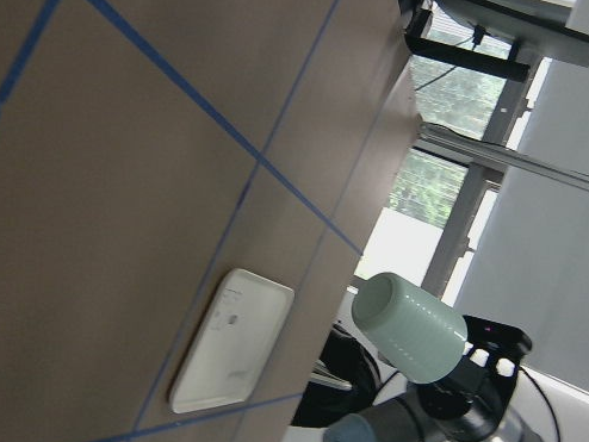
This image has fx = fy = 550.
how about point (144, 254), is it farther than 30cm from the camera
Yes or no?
Yes
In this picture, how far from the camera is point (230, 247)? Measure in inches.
30.8in
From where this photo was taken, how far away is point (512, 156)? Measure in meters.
2.035m
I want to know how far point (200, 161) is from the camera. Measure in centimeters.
64.7cm
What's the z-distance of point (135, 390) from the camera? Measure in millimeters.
723mm
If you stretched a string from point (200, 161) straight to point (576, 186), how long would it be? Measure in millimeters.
1775mm
